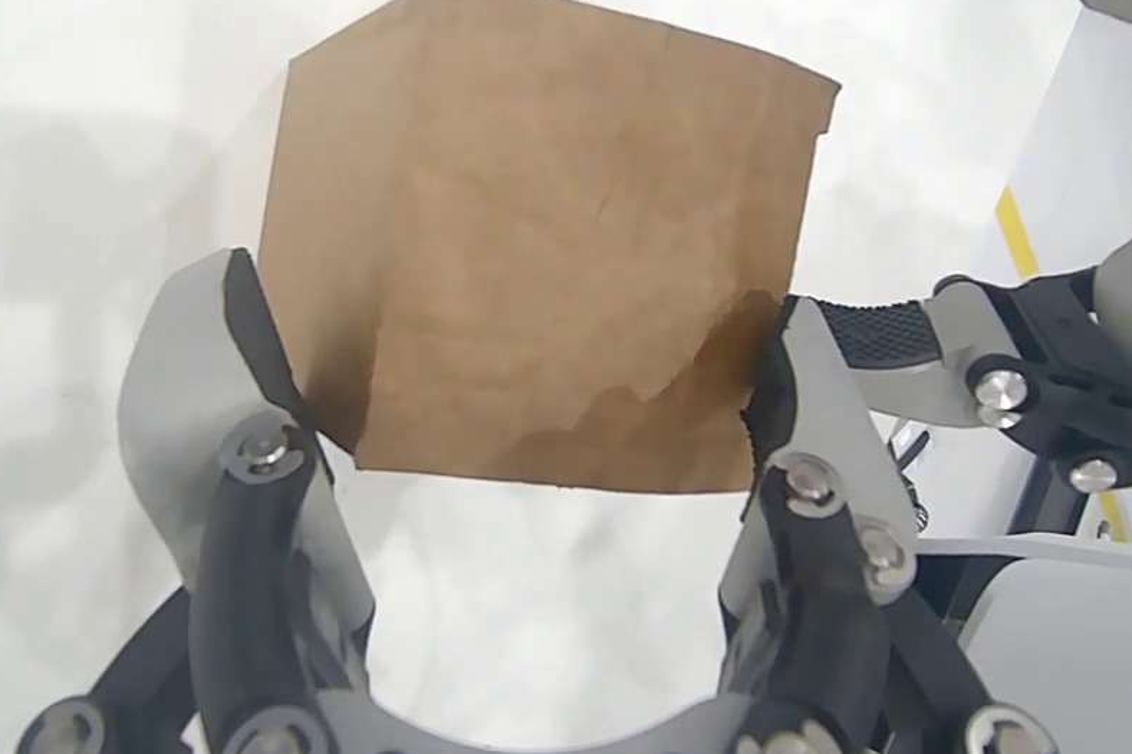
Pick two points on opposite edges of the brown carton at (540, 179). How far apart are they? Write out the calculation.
Actual span: about 7.7 cm
Edges: (472, 477), (581, 2)
Span in pixels = sqrt((581 - 472)^2 + (477 - 2)^2) = 487 px
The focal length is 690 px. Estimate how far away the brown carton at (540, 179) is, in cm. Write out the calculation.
Distance from the camera = focal length * actual span / span in pixels = 690 * 7.7 / 487 = 10.9 cm
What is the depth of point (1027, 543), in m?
0.492
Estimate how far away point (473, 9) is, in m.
0.102
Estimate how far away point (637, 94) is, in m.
0.111
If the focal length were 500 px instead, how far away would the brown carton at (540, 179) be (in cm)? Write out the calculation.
Distance from the camera = focal length * actual span / span in pixels = 500 * 7.7 / 487 = 7.9 cm
